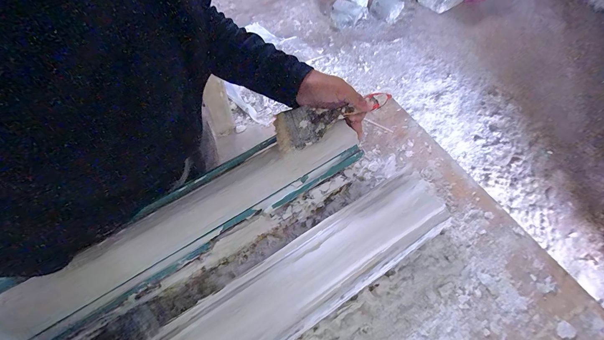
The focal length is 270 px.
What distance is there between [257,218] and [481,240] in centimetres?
34.4

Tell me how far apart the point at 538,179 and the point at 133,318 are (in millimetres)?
1715

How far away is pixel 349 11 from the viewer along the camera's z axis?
1969 mm

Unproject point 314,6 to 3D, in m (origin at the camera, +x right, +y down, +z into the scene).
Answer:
(0.092, -1.215, 2.030)

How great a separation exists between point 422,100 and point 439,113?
5.06 inches

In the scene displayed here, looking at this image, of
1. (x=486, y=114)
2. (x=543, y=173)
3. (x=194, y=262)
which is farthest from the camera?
(x=486, y=114)

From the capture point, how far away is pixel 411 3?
2.039m

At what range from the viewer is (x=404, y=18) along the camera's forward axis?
201.2cm

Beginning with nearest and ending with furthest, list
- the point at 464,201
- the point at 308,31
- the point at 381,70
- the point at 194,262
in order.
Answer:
1. the point at 194,262
2. the point at 464,201
3. the point at 381,70
4. the point at 308,31

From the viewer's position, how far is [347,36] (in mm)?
1931

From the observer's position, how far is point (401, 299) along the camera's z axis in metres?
0.379

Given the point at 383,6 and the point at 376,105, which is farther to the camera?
the point at 383,6

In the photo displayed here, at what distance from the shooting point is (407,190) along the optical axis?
0.400 meters

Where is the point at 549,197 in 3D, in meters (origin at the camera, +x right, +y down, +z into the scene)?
(1.180, 0.133, 1.305)

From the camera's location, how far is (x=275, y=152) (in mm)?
413

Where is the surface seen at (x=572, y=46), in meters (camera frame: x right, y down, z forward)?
(1.785, -0.816, 1.807)

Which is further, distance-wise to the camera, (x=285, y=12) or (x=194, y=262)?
(x=285, y=12)

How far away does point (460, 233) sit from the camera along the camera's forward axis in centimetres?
41.9

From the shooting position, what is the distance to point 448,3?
195.2 cm

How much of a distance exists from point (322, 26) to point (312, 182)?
1859 millimetres

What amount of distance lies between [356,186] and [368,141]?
0.315 feet

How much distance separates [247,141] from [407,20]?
1.538 metres

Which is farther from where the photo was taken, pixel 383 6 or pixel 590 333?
pixel 383 6
